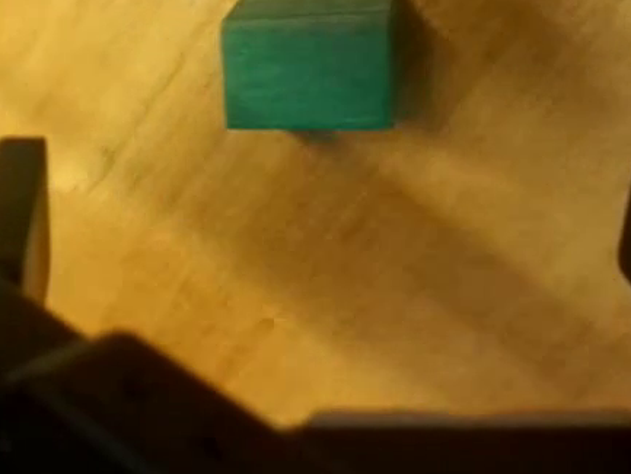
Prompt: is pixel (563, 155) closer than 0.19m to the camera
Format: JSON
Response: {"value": false}

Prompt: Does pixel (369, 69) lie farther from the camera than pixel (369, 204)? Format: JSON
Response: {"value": false}

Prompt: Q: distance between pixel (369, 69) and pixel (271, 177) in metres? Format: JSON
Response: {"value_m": 0.074}

